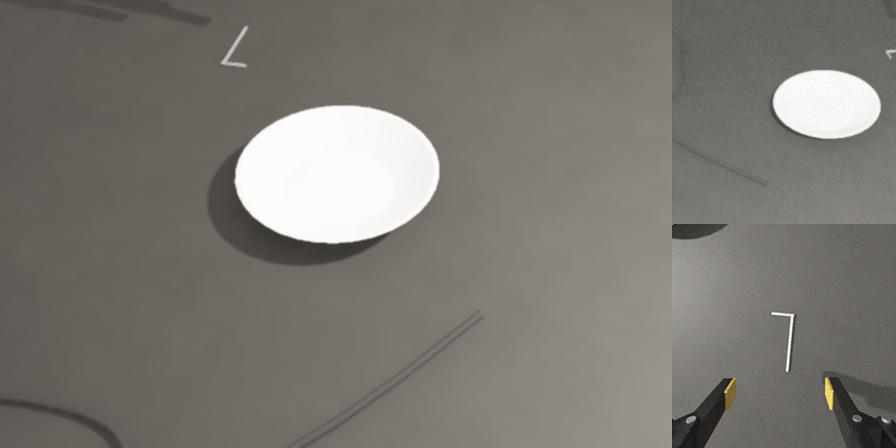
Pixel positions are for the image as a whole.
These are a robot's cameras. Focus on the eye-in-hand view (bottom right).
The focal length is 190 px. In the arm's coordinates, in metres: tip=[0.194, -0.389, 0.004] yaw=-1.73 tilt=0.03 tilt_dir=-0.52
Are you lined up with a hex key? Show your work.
Hex key: pixel (790, 335)
Spot straight below the gripper: (784, 356)
Error right in the picture ≈ 0.007 m
Error up in the picture ≈ 0.026 m
Picture right, in the arm's axes = (cos(yaw), sin(yaw)) = (cos(-1.73), sin(-1.73)) = (-0.159, -0.987)
Picture up, in the arm's axes = (-sin(yaw), cos(yaw)) = (0.987, -0.159)
Move = error right × picture right + error up × picture up = 0.007 × (-0.159, -0.987) + 0.026 × (0.987, -0.159) = (0.025, -0.011) m
Goal = tip + move = (0.194, -0.389) + (0.025, -0.011) = (0.219, -0.400) m
Distance to move = √(0.025² + (-0.011)²) = 0.027 m
Lined up (within 0.02 m)? 0.027 ≥ 0.02, so no
